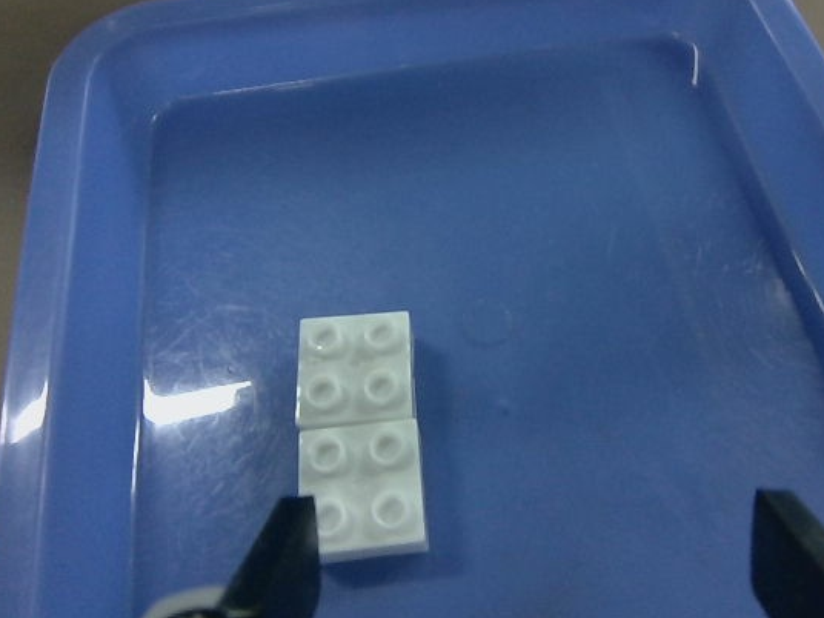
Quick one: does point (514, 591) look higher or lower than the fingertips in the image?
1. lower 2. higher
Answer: 1.
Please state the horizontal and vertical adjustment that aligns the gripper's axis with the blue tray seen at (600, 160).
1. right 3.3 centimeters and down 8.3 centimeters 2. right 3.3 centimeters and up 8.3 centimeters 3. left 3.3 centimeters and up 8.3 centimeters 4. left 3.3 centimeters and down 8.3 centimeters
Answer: 2.
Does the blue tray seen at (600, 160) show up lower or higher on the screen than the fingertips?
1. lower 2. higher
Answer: 2.
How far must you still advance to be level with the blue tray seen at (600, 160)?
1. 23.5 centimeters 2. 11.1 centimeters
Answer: 2.
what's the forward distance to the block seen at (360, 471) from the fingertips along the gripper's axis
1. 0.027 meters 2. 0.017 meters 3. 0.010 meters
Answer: 1.
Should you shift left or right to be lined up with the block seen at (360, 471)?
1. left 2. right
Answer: 1.
